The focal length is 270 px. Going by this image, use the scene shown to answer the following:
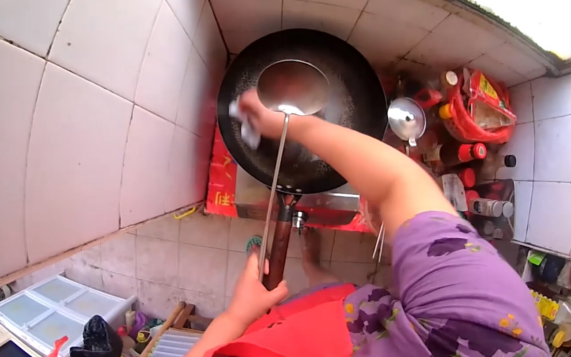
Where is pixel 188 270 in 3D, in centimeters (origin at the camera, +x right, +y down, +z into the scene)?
(-48.0, 44.7, 122.7)

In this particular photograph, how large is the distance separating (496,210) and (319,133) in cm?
51.1

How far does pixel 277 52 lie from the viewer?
52.7 centimetres

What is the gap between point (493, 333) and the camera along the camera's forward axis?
0.363 feet

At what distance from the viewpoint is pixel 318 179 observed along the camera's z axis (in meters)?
0.548

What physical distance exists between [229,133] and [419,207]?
1.198ft

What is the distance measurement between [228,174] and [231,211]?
10.3 centimetres

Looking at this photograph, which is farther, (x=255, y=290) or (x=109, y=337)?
(x=109, y=337)

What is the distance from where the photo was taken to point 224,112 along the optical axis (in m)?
0.514

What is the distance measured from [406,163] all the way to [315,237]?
38.16 inches

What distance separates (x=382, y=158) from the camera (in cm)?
35.5

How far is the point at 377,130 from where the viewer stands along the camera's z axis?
0.538 meters

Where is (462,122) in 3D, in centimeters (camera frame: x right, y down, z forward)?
(42.3, -13.9, 54.2)

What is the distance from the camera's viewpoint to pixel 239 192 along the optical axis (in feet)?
2.056

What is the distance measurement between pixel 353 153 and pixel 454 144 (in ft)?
1.422

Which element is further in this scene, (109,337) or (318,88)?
(109,337)

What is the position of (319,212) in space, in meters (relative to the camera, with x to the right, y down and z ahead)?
(0.080, 0.079, 0.639)

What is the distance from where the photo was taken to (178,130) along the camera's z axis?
1.457 ft

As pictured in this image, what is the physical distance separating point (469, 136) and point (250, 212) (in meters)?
0.566

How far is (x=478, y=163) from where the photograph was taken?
0.638 m
